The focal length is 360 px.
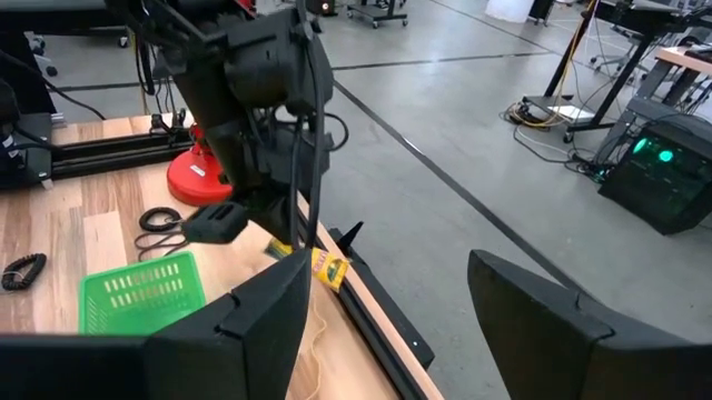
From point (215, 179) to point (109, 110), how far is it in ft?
7.33

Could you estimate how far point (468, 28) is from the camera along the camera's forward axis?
17.177 ft

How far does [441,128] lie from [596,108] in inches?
61.72

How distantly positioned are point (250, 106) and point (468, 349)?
4.597ft

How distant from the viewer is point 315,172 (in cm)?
29.7

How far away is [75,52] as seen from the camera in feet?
9.31

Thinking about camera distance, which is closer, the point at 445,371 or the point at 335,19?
the point at 445,371

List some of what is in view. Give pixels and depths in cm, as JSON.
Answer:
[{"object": "table", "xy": [350, 348], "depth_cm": 43.0}]

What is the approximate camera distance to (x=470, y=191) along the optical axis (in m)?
2.25

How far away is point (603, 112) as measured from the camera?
2897 millimetres

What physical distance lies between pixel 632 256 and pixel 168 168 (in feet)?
7.75

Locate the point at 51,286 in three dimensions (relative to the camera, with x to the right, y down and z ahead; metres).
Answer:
(-0.369, 0.102, 0.434)

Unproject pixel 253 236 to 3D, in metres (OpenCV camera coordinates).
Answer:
(-0.155, 0.051, 0.542)

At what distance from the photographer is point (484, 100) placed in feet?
11.15

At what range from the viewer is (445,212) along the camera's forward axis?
2.05 meters

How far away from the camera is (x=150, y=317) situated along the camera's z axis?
0.42m

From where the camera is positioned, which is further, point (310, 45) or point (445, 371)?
point (445, 371)
